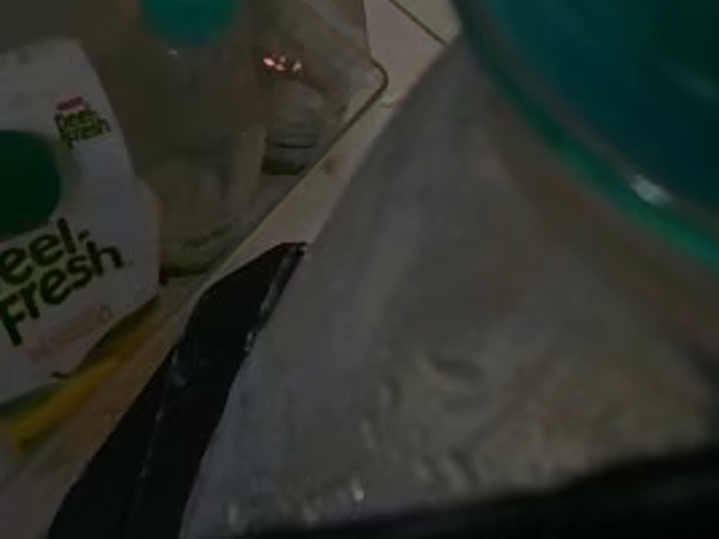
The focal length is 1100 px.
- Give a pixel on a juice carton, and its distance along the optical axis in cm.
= 6,233, 29.0cm
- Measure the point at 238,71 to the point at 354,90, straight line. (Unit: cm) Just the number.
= 9.5
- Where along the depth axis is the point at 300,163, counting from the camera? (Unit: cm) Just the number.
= 42.1
